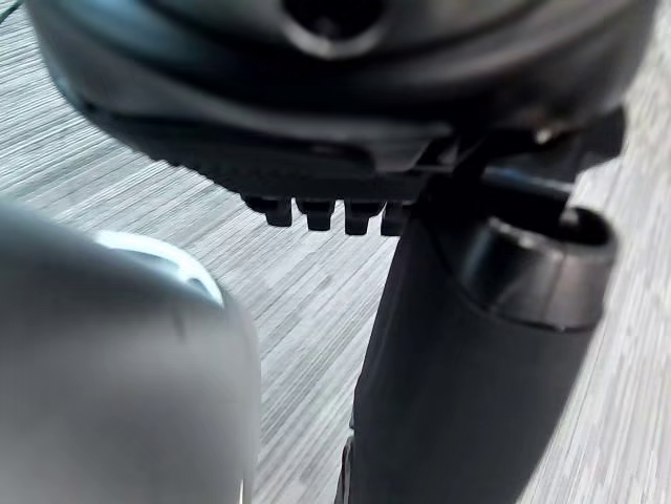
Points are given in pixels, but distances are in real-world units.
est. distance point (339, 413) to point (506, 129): 65.1 cm.
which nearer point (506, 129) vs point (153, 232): Point (506, 129).
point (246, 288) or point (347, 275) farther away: Point (347, 275).
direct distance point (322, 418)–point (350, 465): 56.7 cm.
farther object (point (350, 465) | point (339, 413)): Point (339, 413).
